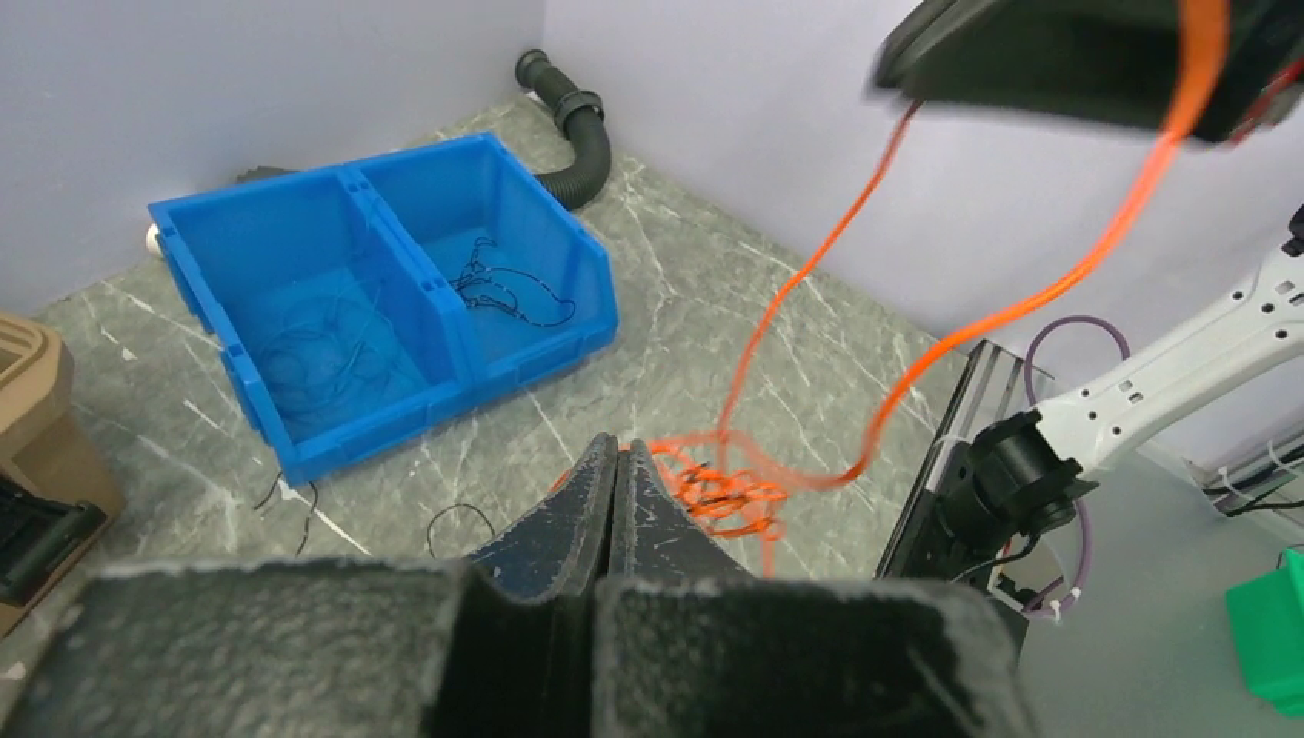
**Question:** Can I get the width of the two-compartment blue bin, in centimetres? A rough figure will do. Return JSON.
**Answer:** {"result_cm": 30}

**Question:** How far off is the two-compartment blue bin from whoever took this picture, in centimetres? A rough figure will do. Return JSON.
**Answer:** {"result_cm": 57}

